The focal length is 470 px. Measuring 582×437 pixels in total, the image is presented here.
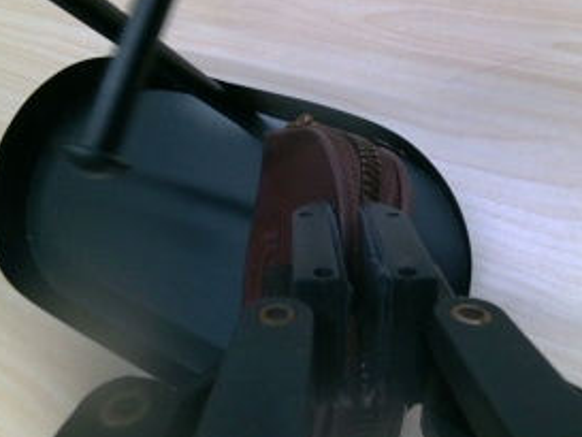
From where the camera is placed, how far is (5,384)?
0.981ft

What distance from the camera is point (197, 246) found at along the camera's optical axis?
0.27 metres

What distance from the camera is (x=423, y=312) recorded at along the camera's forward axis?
3.15 inches

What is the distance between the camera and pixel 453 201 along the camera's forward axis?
21.0 centimetres

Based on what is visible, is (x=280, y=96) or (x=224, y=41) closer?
(x=280, y=96)

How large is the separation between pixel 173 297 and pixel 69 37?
0.701 feet

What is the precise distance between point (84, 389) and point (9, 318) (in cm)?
7.8

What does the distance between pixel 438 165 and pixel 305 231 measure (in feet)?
0.49

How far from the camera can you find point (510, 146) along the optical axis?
0.22m

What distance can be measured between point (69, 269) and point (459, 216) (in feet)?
0.78

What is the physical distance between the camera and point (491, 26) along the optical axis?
0.23 m

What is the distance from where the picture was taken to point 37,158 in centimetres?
32.0

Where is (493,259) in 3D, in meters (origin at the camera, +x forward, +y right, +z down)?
(0.210, 0.093, 0.019)

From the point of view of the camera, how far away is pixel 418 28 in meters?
0.24

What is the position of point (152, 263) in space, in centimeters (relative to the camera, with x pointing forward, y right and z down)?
(27.5, -8.1, 2.6)

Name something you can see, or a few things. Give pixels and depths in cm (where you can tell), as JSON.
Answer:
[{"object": "small round pouch", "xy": [322, 186]}, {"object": "tray", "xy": [67, 235], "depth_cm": 30.3}, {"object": "post", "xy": [133, 58]}]

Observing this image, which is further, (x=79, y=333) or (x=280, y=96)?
(x=79, y=333)

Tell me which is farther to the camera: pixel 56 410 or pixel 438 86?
pixel 56 410
